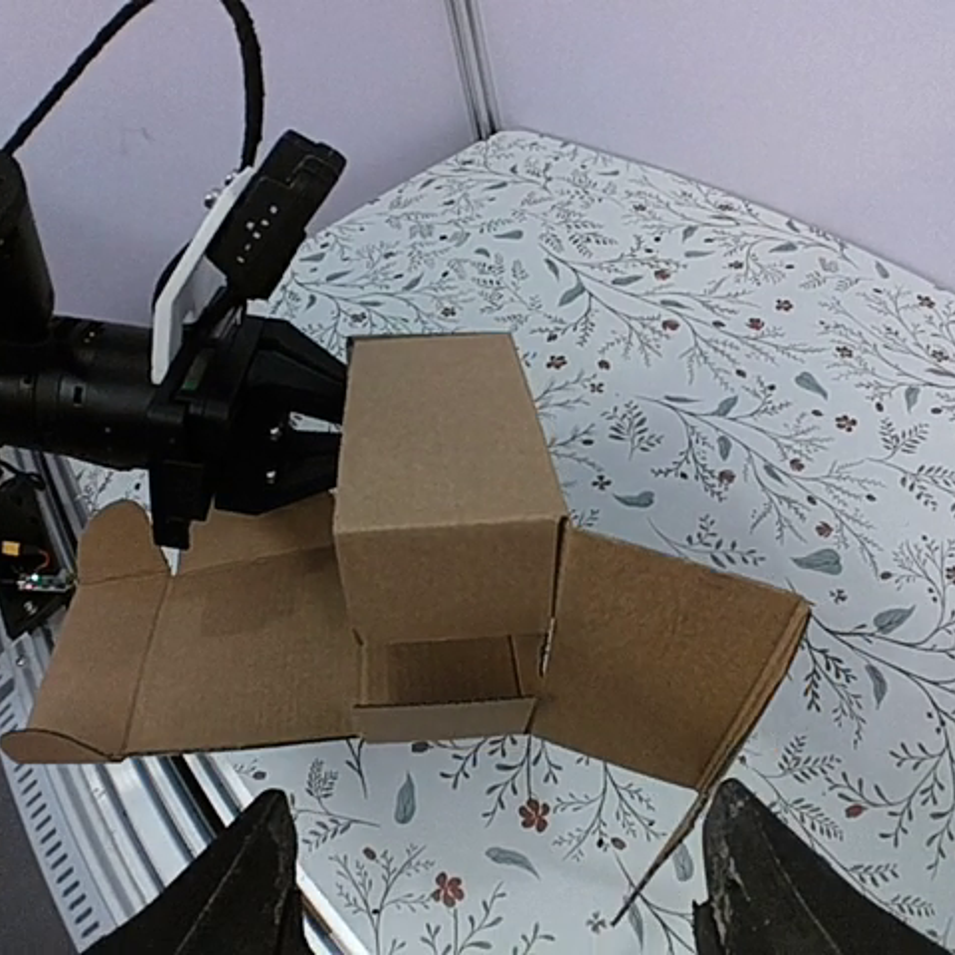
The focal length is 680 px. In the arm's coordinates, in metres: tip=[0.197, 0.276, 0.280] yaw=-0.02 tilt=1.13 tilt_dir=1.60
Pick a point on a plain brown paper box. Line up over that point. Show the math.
Plain brown paper box: pixel (392, 617)
Going straight down, the gripper lands at: (562, 909)
Gap right in the image ≈ -0.033 m
Gap up in the image ≈ 0.065 m
Image right, in the arm's axes = (cos(yaw), sin(yaw)) = (cos(-0.02), sin(-0.02)) = (1.000, -0.020)
Image up, in the arm's axes = (-sin(yaw), cos(yaw)) = (0.020, 1.000)
Move = gap right · image right + gap up · image up = -0.033 · (1.000, -0.020) + 0.065 · (0.020, 1.000) = (-0.032, 0.066) m
Goal = tip + move = (0.197, 0.276) + (-0.032, 0.066) = (0.165, 0.342) m
Distance to move = √((-0.032)² + 0.066²) = 0.073 m
Lined up to begin with (within 0.02 m)? 0.073 ≥ 0.02, so no
